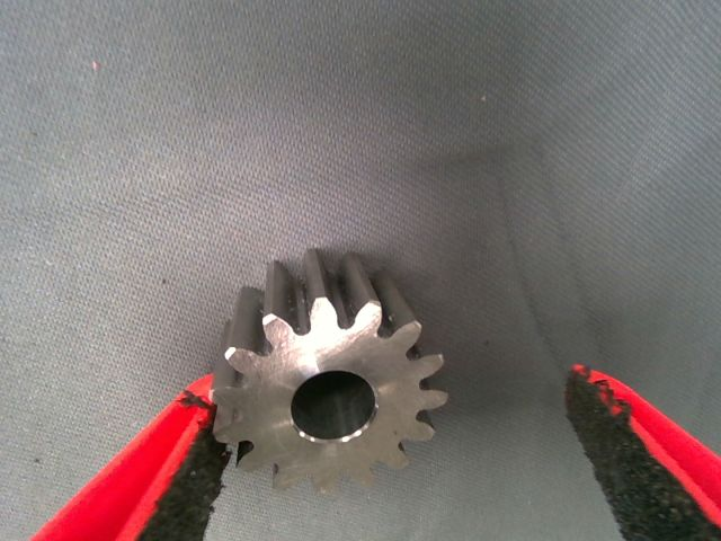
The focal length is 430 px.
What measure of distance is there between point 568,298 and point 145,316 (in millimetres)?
98

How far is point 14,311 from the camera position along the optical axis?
3.33 inches

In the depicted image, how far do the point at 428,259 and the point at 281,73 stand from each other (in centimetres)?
4.8

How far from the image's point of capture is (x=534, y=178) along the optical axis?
94mm

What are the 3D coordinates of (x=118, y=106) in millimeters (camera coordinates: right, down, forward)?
(-44, -28, 77)

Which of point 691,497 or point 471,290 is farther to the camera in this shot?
point 471,290

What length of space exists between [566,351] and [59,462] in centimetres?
12.5

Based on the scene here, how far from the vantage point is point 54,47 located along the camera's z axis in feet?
0.236

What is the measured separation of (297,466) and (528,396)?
0.218ft

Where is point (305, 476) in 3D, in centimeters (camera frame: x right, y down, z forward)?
(-1.2, 4.2, 8.5)

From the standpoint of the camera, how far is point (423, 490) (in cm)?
12.5

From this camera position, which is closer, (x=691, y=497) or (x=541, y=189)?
(x=691, y=497)

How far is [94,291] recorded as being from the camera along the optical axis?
0.283ft

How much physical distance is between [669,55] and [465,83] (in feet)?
0.145

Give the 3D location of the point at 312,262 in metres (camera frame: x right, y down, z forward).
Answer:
(-0.011, 0.000, 0.088)

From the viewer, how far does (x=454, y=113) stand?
0.283 feet

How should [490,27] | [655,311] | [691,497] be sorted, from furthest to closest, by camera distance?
1. [655,311]
2. [490,27]
3. [691,497]

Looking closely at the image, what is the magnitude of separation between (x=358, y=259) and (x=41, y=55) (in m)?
0.066

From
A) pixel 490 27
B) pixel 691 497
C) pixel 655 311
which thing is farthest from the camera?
pixel 655 311

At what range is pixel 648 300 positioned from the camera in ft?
0.362

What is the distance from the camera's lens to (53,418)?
9.4 cm

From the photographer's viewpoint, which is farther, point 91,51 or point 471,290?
point 471,290

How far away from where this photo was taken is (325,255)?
0.093m
